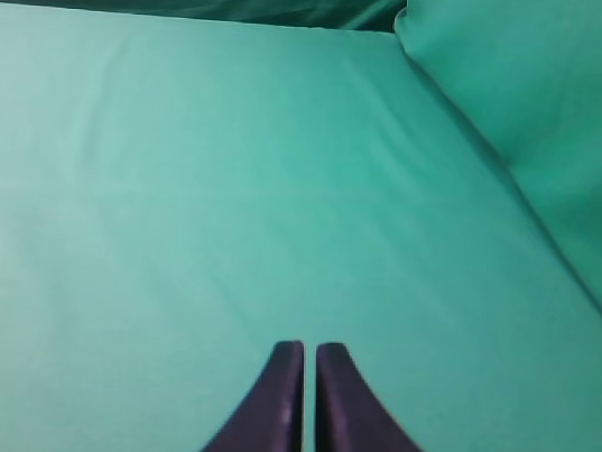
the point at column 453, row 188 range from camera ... 0.420 metres
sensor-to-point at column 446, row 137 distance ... 0.482 metres
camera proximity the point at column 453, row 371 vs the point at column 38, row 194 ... The point at column 453, row 371
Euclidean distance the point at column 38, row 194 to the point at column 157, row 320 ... 0.140 metres
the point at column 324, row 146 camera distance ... 0.453 metres
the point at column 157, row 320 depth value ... 0.295 metres
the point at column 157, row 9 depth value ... 0.677 metres
